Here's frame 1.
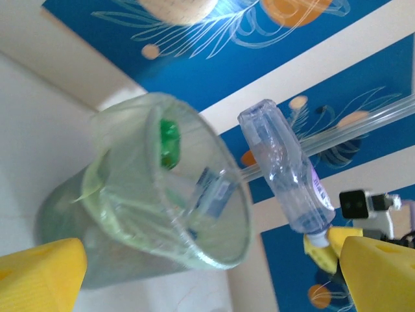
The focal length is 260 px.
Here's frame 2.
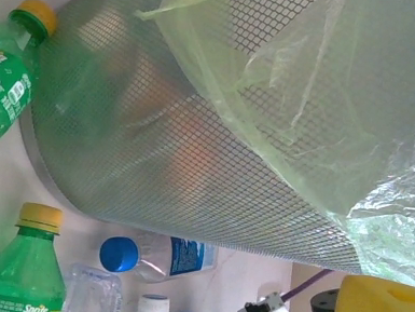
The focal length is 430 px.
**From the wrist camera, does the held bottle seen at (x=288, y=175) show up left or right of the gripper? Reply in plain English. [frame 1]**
To grasp the held bottle seen at (x=288, y=175), the jaws have to slide right.

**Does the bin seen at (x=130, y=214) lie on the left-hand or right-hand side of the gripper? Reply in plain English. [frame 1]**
Horizontally, the bin seen at (x=130, y=214) is offset from the gripper to the left.

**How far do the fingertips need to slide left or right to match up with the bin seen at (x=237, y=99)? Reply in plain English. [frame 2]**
For the fingers to line up with the bin seen at (x=237, y=99), the hand should shift 3.7 cm to the right.

